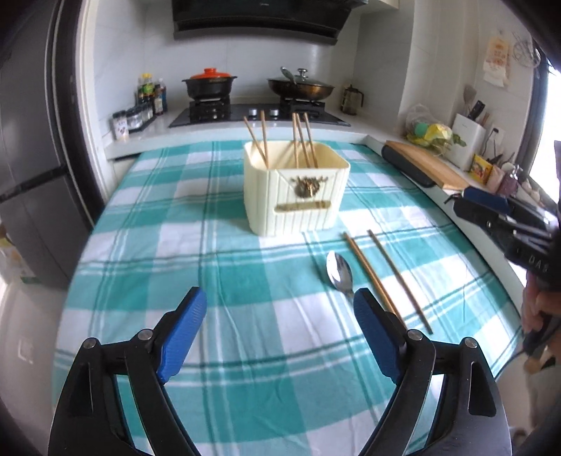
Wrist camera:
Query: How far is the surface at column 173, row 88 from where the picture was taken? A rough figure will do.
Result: 36 in
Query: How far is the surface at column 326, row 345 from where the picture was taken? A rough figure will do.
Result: 9 in
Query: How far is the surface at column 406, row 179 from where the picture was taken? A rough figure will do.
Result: 24 in
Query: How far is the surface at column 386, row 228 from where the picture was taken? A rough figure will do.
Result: 16 in
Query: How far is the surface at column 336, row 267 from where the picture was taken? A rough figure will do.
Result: 12 in
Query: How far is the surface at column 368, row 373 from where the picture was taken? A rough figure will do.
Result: 8 in
